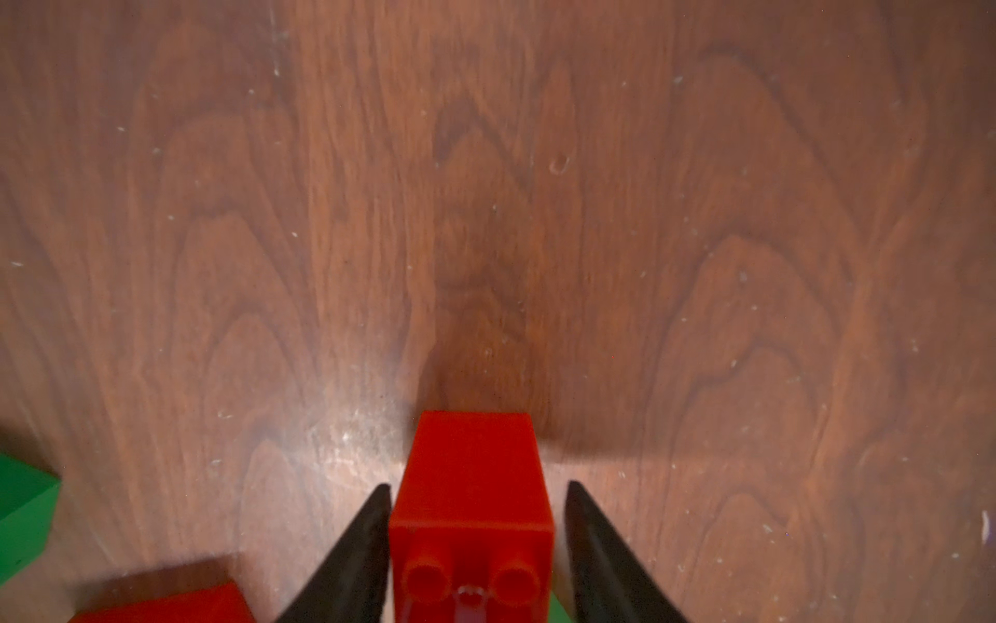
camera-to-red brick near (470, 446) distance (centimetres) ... 8.9
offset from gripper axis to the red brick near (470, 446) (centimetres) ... 0.3 left, 1.8 up
